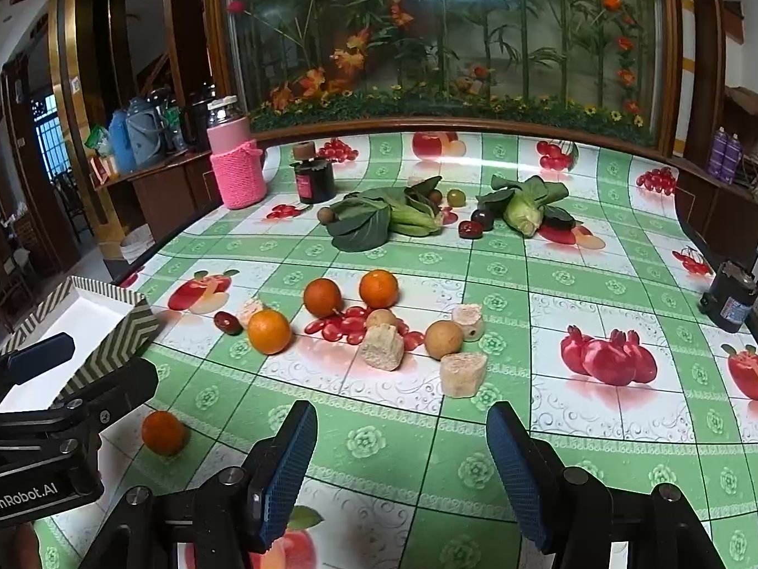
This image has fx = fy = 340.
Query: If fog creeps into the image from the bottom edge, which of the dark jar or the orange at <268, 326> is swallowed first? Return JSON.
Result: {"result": "the orange"}
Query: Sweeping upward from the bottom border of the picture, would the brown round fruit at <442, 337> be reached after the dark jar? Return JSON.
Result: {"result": "no"}
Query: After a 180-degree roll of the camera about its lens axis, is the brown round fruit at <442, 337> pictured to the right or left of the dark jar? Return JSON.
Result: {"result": "left"}
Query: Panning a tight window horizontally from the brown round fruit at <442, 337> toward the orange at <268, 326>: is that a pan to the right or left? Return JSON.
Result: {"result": "left"}
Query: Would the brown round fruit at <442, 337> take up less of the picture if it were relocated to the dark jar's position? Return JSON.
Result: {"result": "yes"}
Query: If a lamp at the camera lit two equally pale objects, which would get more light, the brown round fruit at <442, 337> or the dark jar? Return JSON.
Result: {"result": "the brown round fruit"}
